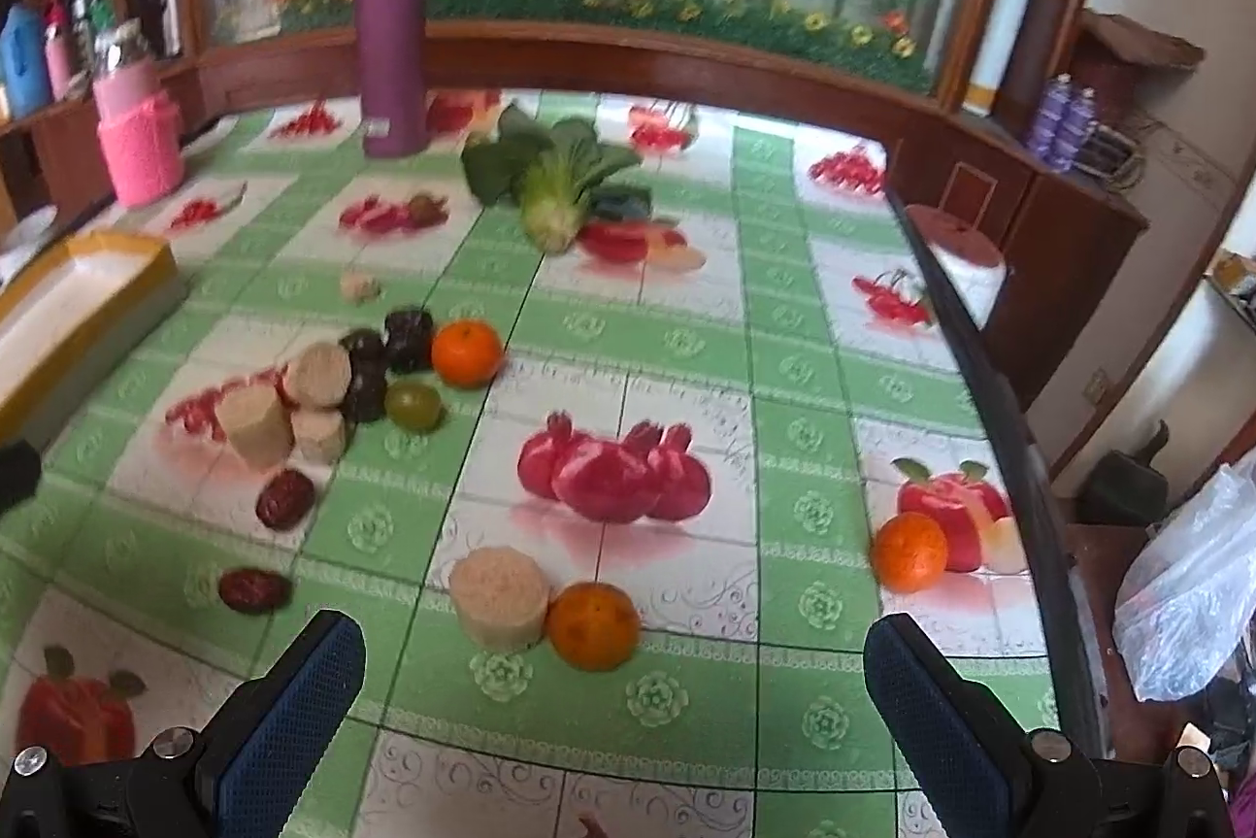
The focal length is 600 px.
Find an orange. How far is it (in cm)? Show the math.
Pixel: (591, 620)
Edge pixels: (545, 626), (640, 626)
Size in pixels = 640 - 545 = 95 px
Actual size ~ 3.3 cm
Depth = focal length * actual size / size in pixels = 600 * 3.3 / 95 = 20.8 cm
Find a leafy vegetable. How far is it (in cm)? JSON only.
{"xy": [547, 169], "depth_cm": 37.4}
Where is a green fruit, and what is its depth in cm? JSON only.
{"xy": [413, 406], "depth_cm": 26.0}
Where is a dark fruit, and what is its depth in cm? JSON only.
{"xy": [288, 493], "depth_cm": 22.5}
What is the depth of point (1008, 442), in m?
0.31
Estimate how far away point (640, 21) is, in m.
1.01
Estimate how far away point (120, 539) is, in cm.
21.0
